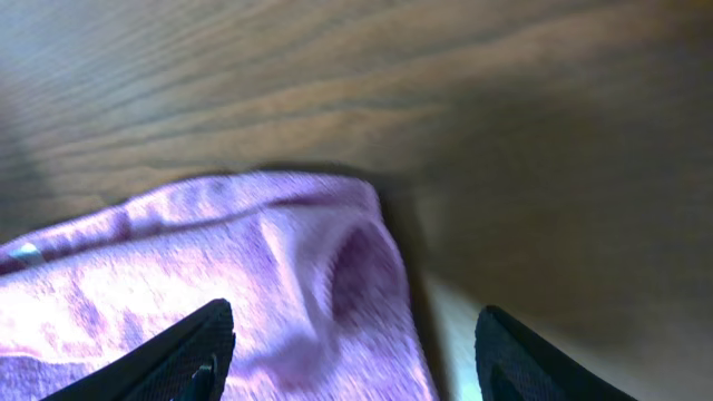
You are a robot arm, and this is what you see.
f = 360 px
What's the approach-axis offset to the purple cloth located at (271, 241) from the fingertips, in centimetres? 4.7 cm.
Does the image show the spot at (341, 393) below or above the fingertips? Below.
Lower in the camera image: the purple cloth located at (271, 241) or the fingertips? The fingertips.
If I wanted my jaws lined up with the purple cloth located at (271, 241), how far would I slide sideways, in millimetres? Left: 32 mm.
